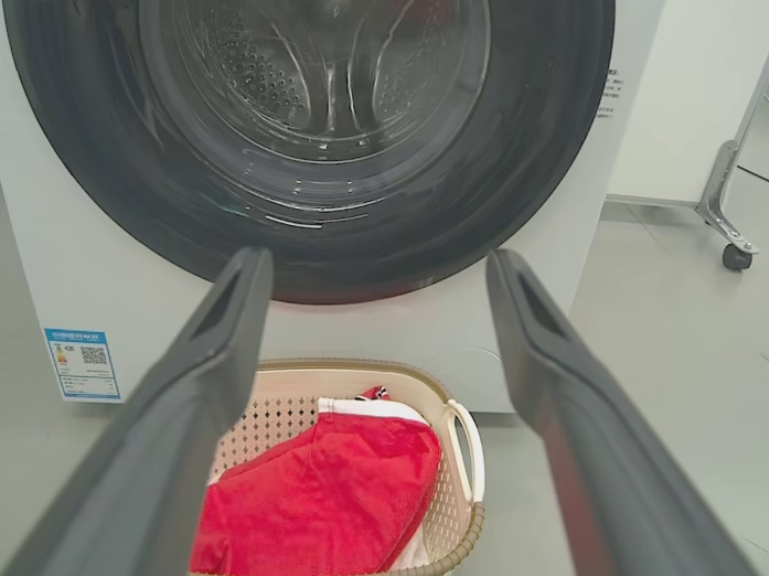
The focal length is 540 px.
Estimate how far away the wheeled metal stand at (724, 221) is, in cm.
117.8
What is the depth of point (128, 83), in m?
0.452
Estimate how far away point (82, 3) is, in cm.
41.4
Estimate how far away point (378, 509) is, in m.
0.465
